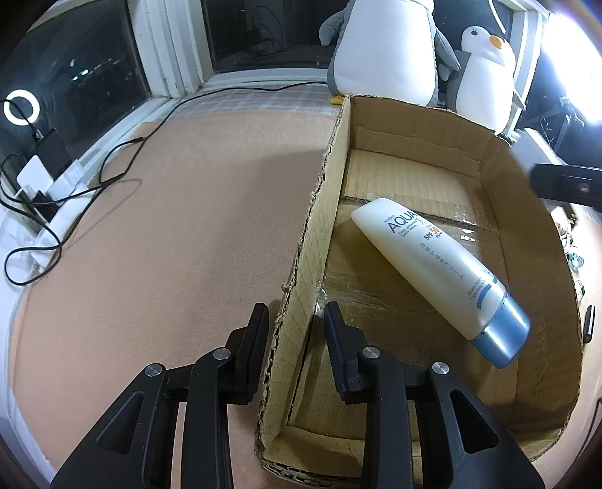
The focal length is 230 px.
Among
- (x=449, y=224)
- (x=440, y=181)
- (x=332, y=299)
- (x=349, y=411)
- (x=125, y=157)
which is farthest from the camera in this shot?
(x=125, y=157)

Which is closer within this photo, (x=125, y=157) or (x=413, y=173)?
(x=413, y=173)

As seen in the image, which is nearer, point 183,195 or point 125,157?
point 183,195

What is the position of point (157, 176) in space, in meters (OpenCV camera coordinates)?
(-0.159, -0.085, 0.222)

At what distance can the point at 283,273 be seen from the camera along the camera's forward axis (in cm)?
15.1

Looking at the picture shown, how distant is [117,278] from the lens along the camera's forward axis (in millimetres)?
153

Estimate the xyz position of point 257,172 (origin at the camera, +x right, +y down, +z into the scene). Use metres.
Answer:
(-0.036, -0.074, 0.208)

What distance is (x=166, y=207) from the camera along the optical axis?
0.629ft

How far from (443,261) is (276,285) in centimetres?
10.3

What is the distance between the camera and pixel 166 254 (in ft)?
0.538

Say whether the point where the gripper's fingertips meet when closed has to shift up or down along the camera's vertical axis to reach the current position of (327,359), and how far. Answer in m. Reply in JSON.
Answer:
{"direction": "down", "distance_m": 0.024}

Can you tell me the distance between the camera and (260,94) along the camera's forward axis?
1.129 ft

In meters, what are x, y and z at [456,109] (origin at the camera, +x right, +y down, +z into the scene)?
(0.269, -0.239, 0.266)

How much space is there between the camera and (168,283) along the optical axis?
15.0cm

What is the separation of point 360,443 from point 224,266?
0.141m

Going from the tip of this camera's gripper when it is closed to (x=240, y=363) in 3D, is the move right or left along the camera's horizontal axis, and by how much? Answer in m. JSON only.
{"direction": "left", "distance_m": 0.020}

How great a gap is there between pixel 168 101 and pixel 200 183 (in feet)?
1.206

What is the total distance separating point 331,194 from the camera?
0.140m

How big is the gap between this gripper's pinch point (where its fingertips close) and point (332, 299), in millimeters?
23

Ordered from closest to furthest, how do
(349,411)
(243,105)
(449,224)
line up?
(349,411)
(449,224)
(243,105)

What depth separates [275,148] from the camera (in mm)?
229

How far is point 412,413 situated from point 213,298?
142mm

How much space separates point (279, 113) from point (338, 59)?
127 mm

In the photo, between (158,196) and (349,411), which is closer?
(349,411)

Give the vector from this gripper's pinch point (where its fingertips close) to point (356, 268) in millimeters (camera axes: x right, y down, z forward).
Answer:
(39, -24, 16)

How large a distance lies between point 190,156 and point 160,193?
62 millimetres

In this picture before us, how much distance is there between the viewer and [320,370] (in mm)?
112
